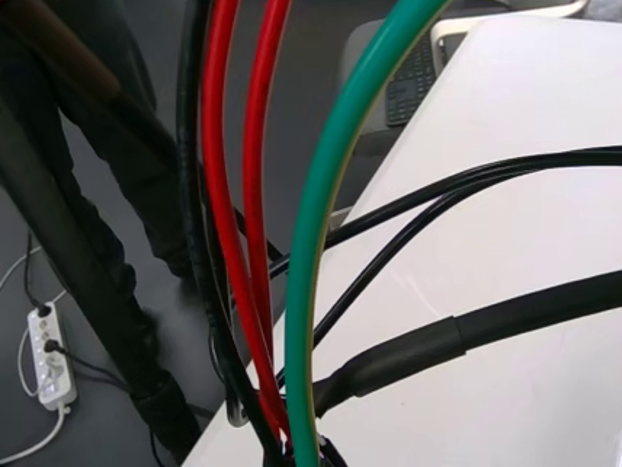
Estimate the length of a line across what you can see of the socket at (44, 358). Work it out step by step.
Real size: about 6.1 cm
Opposite edges: (33, 361), (63, 355)
Apparent size = sqrt((63 - 33)^2 + (361 - 355)^2) = 31 px
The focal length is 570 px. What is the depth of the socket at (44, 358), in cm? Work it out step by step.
Distance = focal length * real size / apparent size = 570 * 6.1 / 31 = 112.2 cm
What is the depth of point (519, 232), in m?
0.491
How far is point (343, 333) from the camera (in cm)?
44.6
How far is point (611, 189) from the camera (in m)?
0.509
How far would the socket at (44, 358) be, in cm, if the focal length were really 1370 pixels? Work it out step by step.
Distance = focal length * real size / apparent size = 1370 * 6.1 / 31 = 269.6 cm
